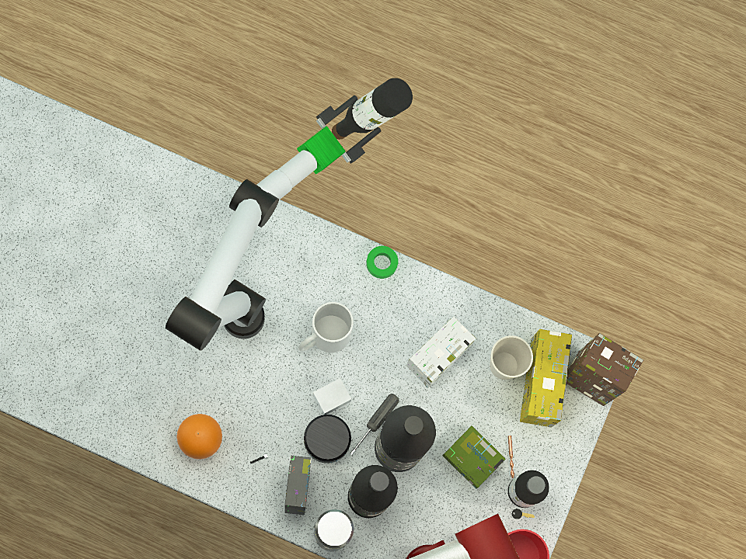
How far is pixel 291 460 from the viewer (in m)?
2.337

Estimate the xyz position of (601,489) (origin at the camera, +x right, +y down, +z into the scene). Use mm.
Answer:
(533, 491, 3246)

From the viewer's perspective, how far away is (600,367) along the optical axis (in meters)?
2.407

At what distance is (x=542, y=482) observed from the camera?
2.400 meters

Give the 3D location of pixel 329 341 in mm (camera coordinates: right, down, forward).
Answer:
(-76, 109, 2460)

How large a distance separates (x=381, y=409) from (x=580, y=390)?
369 mm

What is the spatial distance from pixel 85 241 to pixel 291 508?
0.646 meters

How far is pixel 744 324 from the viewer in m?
3.361

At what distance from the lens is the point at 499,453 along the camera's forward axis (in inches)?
98.86

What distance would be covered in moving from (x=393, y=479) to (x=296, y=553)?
923 mm

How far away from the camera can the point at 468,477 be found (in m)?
2.497

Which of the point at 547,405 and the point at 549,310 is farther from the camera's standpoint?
the point at 549,310

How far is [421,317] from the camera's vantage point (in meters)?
2.589

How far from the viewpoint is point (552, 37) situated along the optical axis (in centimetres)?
350.8

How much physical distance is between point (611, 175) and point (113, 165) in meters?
1.348

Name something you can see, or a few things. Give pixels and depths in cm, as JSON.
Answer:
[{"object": "can", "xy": [327, 439], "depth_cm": 249.0}, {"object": "box", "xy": [440, 352], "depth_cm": 250.1}]

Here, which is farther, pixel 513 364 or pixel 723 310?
pixel 723 310
